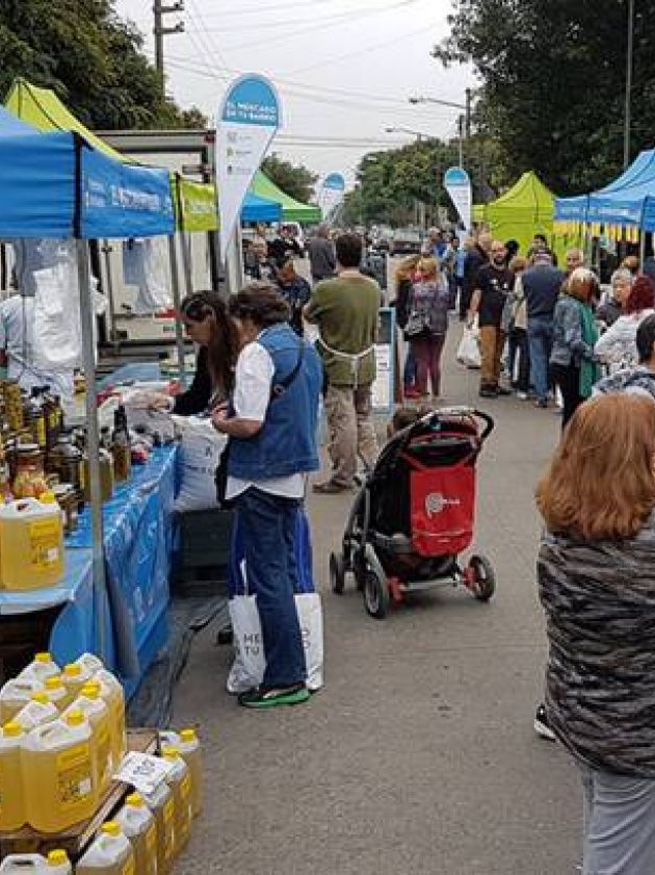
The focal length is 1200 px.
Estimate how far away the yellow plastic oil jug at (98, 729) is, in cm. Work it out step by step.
Edge pixels: (88, 683), (102, 793)
True size ≈ 35.2 cm
Size in the image = √((102 − 88)² + (793 − 683)²) = 111 px
Distance from the camera = focal length × true size / size in the image = 1200 × 35.2 / 111 = 380.5 cm
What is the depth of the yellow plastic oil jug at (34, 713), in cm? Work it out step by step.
Edge pixels: (8, 724), (50, 700)
True size ≈ 14.9 cm
Size in the image = √((50 − 8)² + (724 − 700)²) = 48 px
Distance from the camera = focal length × true size / size in the image = 1200 × 14.9 / 48 = 372.5 cm
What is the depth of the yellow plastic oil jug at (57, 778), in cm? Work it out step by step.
Edge pixels: (65, 712), (64, 830)
True size ≈ 34.9 cm
Size in the image = √((65 − 64)² + (830 − 712)²) = 118 px
Distance from the camera = focal length × true size / size in the image = 1200 × 34.9 / 118 = 354.9 cm
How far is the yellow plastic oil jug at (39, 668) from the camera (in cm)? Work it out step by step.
Edge pixels: (18, 677), (50, 654)
True size ≈ 13.3 cm
Size in the image = √((50 − 18)² + (677 − 654)²) = 39 px
Distance from the camera = focal length × true size / size in the image = 1200 × 13.3 / 39 = 409.2 cm
